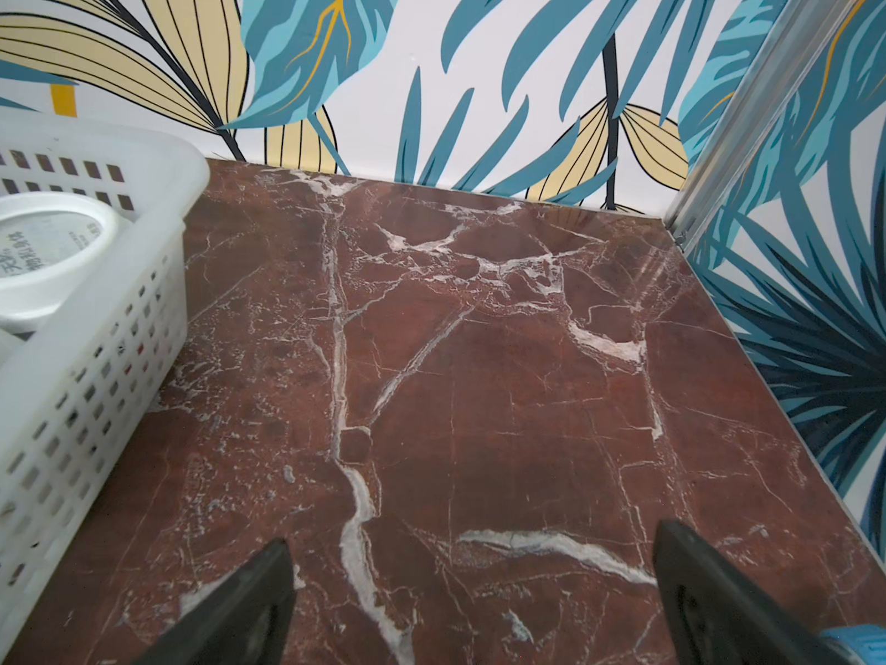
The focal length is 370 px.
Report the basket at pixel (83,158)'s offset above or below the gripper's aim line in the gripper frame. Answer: Up 75 mm
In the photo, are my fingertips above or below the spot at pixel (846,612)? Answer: Above
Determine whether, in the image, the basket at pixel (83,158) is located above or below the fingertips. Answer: Above
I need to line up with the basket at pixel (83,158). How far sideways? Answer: Left 197 mm
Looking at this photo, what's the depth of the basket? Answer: ~186 mm
